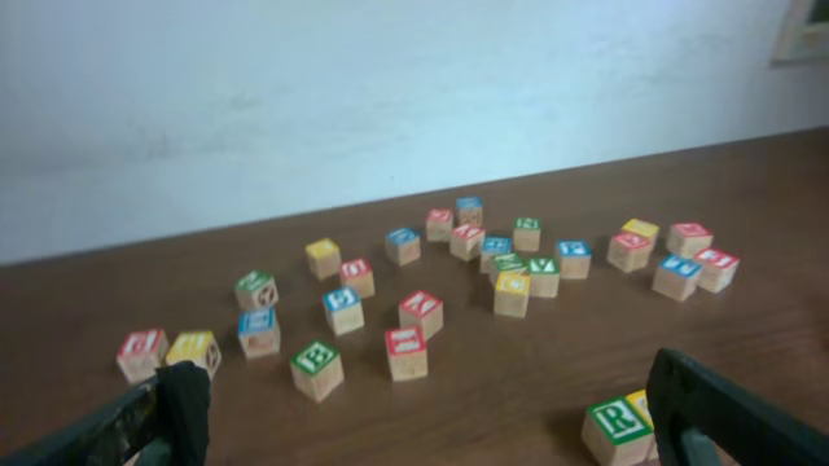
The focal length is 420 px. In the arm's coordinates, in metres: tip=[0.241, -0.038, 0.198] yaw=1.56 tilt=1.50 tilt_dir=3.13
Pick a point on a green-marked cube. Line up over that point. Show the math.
Green-marked cube: at (617, 431)
Spot straight below the gripper: below the image
Gap right in the image ≈ 0.121 m
Gap up in the image ≈ 0.104 m
Image right, in the arm's axes = (cos(yaw), sin(yaw)) = (cos(1.56), sin(1.56)) = (0.011, 1.000)
Image up, in the arm's axes = (-sin(yaw), cos(yaw)) = (-1.000, 0.011)
Move = gap right · image right + gap up · image up = 0.121 · (0.011, 1.000) + 0.104 · (-1.000, 0.011) = (-0.103, 0.122) m
New position = tip + move = (0.241, -0.038) + (-0.103, 0.122) = (0.138, 0.084) m
Distance to move = √((-0.103)² + 0.122²) = 0.160 m
Already lined up (within 0.02 m)? 0.160 ≥ 0.02, so no
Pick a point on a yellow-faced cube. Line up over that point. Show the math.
Yellow-faced cube: at (194, 348)
Spot straight below the gripper: below the image
Gap right in the image ≈ -0.199 m
Gap up in the image ≈ 0.193 m
Image right, in the arm's axes = (cos(yaw), sin(yaw)) = (cos(1.56), sin(1.56)) = (0.011, 1.000)
Image up, in the arm's axes = (-sin(yaw), cos(yaw)) = (-1.000, 0.011)
Move = gap right · image right + gap up · image up = -0.199 · (0.011, 1.000) + 0.193 · (-1.000, 0.011) = (-0.195, -0.197) m
New position = tip + move = (0.241, -0.038) + (-0.195, -0.197) = (0.046, -0.235) m
Distance to move = √((-0.195)² + (-0.197)²) = 0.277 m
Already lined up (within 0.02 m)? 0.277 ≥ 0.02, so no
